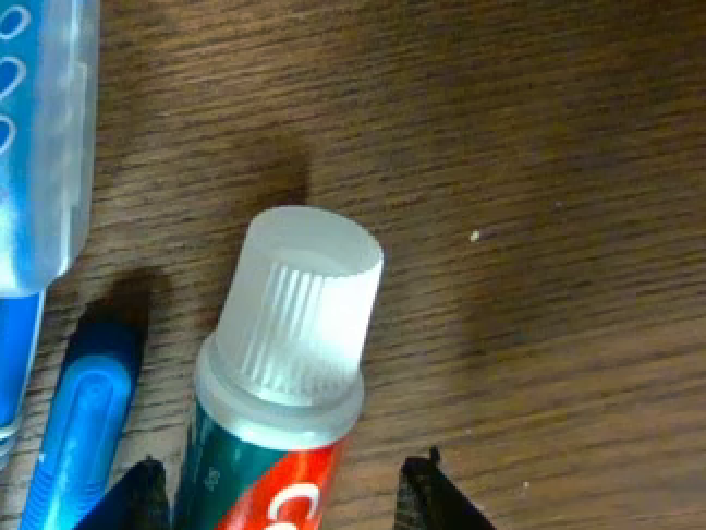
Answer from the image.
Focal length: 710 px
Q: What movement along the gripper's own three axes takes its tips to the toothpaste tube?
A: 0.0 centimeters to the left, 2.6 centimeters up, 1.0 centimeters back
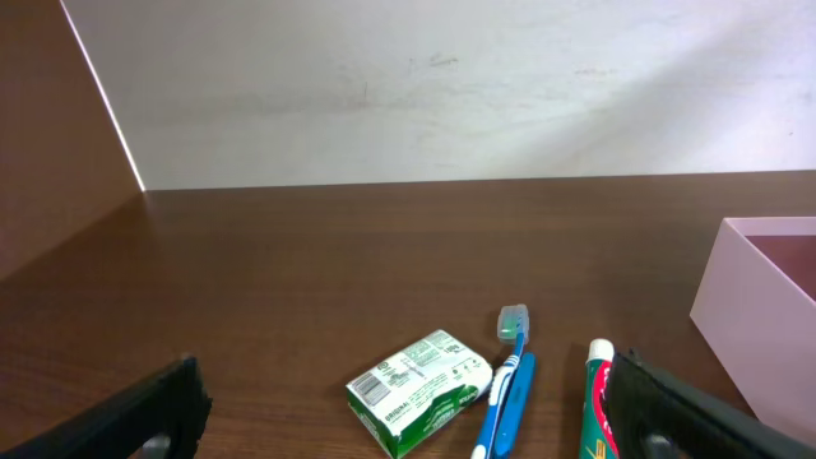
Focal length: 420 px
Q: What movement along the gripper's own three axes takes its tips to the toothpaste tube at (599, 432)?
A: 11.2 centimeters to the right, 14.0 centimeters down, 9.3 centimeters forward
